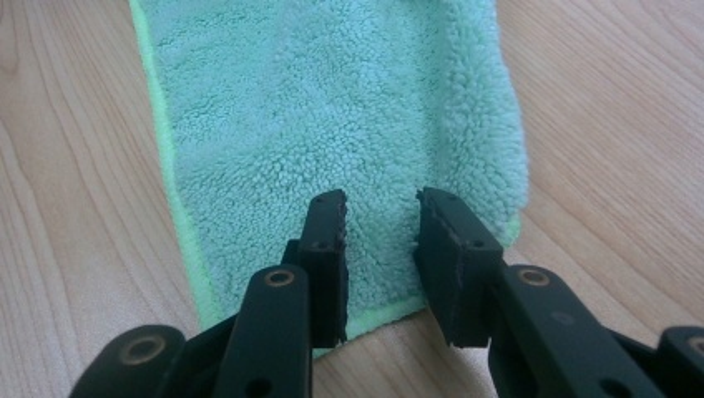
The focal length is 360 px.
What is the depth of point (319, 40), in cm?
13.8
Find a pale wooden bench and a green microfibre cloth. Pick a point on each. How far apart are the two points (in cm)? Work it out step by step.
Pale wooden bench: at (75, 206), depth: about 12.8 cm
Green microfibre cloth: at (332, 125), depth: about 11.5 cm
Offset in the image plane: about 9.6 cm
Depth offset = 12.8 - 11.5 = 1.3 cm
Distance = sqrt(offset in the image plane^2 + depth offset^2) = sqrt(9.6^2 + 1.3^2) = 9.7 cm
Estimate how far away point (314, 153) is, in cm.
11.1
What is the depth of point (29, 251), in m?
0.122
